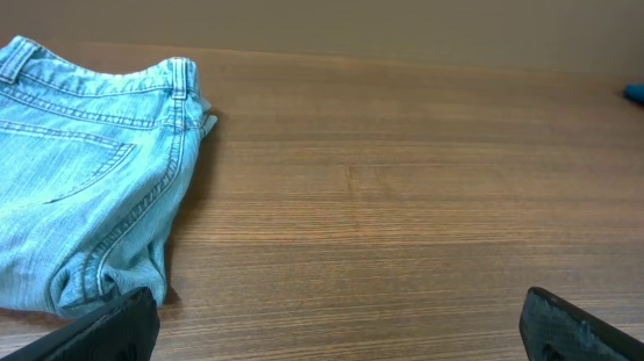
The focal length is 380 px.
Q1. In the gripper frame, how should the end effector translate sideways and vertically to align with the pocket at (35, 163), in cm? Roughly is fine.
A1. Go 23 centimetres left and 5 centimetres down.

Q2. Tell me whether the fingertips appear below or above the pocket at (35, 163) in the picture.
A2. In the picture, the fingertips are below the pocket at (35, 163).

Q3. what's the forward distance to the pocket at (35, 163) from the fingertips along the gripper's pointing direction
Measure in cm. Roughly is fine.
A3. About 19 centimetres along the axis.

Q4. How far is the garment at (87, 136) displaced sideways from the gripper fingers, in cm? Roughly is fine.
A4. About 22 centimetres left, I think.

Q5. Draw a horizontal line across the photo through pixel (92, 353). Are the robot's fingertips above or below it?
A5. The robot's fingertips appear above pixel (92, 353) in the photo.

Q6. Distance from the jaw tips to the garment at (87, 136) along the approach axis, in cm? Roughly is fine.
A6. The garment at (87, 136): 23 centimetres.

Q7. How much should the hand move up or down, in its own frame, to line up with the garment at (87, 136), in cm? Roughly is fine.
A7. Move the gripper 4 centimetres down.

